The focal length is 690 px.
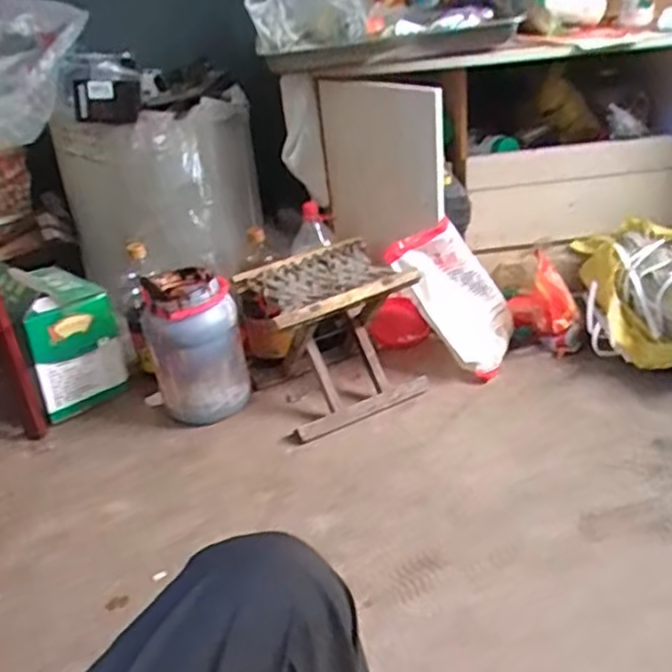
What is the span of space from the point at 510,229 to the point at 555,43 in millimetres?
376

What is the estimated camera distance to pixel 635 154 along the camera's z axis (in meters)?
1.413

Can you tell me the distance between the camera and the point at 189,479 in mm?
1173

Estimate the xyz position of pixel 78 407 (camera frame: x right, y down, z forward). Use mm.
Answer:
(-489, 136, 1303)

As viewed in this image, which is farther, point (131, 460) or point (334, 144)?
point (334, 144)

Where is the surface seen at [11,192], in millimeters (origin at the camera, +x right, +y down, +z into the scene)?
(-688, -304, 1450)

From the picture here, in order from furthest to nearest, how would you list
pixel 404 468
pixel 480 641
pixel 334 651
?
pixel 404 468 > pixel 480 641 > pixel 334 651

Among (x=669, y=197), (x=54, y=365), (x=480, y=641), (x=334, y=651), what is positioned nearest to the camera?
(x=334, y=651)

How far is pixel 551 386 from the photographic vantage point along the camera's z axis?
1291 mm

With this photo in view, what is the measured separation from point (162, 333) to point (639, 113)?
1115mm

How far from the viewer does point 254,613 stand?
13.99 inches

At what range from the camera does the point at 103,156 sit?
4.830 feet

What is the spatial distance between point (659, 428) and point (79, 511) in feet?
3.154

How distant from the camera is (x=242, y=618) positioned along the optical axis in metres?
0.356

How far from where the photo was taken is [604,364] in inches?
51.73

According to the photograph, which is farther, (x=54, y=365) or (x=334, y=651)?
(x=54, y=365)

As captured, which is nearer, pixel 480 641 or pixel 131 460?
pixel 480 641

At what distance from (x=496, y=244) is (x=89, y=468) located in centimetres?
93.5

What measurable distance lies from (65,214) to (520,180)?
935mm

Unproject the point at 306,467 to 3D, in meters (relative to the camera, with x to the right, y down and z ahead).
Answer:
(-0.051, 0.224, 1.172)

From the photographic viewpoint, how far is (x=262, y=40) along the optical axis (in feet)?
4.142

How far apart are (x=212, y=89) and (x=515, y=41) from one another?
2.066 feet

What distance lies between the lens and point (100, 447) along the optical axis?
1257mm
